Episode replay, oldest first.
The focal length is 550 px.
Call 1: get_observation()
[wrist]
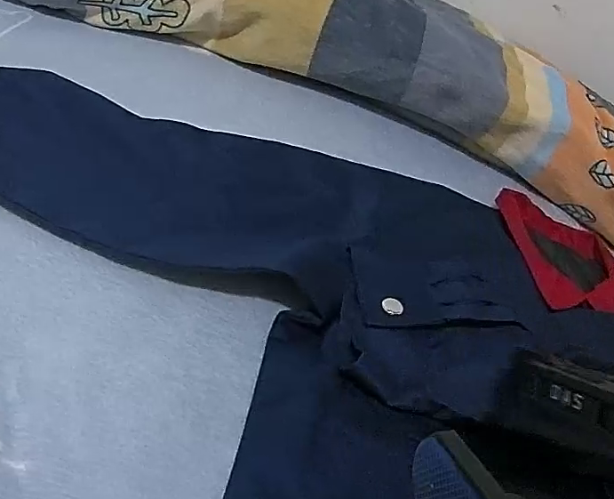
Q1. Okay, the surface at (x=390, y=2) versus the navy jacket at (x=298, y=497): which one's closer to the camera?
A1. the navy jacket at (x=298, y=497)

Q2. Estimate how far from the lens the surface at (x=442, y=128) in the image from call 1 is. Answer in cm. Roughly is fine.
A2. 61 cm

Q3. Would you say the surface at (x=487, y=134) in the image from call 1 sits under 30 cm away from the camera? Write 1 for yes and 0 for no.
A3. 0

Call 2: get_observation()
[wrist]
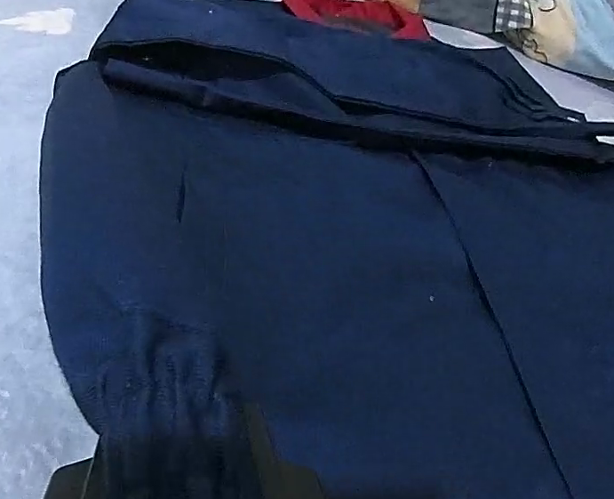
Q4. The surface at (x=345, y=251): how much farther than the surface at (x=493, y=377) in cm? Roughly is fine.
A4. 3 cm

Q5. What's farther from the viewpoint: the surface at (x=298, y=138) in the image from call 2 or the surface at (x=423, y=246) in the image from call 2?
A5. the surface at (x=298, y=138) in the image from call 2

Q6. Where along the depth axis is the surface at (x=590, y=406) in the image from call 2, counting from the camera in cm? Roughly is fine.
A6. 22 cm

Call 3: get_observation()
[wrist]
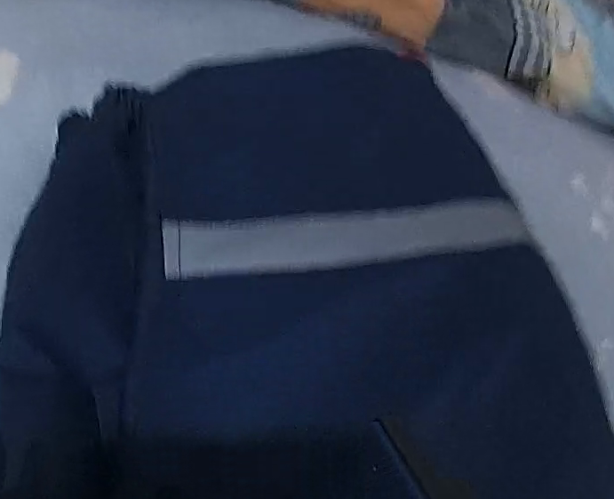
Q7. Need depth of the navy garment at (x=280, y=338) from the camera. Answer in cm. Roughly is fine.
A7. 17 cm

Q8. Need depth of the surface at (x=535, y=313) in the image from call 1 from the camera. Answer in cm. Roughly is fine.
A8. 43 cm

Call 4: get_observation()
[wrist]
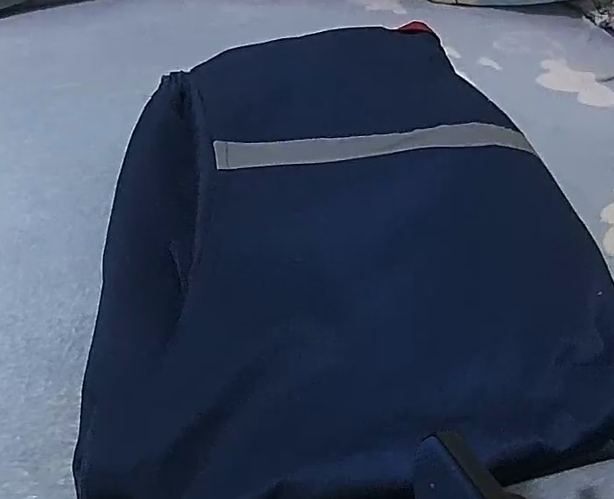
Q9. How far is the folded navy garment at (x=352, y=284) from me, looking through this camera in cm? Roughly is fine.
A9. 23 cm

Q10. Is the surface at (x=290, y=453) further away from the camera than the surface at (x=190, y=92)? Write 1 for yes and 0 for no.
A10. 0

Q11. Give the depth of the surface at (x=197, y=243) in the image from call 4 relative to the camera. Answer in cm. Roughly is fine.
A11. 23 cm

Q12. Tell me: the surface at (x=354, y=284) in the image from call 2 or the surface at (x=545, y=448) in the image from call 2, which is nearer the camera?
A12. the surface at (x=545, y=448) in the image from call 2

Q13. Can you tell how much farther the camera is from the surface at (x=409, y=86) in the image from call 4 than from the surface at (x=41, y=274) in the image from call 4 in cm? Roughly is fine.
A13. 7 cm

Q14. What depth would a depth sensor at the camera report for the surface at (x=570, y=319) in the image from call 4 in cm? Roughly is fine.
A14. 22 cm

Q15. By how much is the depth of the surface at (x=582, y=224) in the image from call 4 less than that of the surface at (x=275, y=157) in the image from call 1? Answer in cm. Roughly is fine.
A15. 18 cm

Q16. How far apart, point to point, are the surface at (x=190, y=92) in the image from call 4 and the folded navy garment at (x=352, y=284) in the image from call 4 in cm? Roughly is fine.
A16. 16 cm

